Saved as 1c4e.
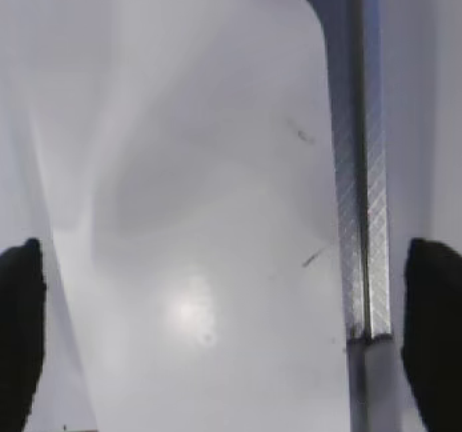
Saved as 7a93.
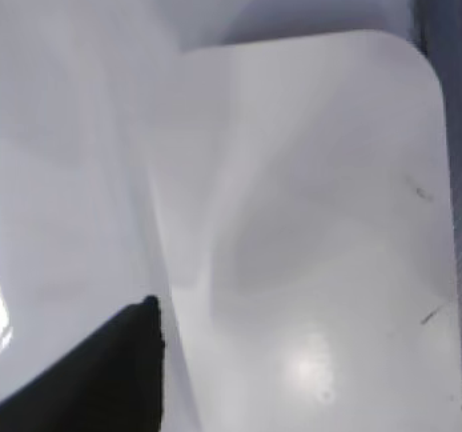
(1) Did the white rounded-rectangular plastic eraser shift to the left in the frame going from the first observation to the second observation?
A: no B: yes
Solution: A
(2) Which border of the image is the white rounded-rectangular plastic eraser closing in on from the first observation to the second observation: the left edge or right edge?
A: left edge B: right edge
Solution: B
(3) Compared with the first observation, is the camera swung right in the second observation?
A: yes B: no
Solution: B
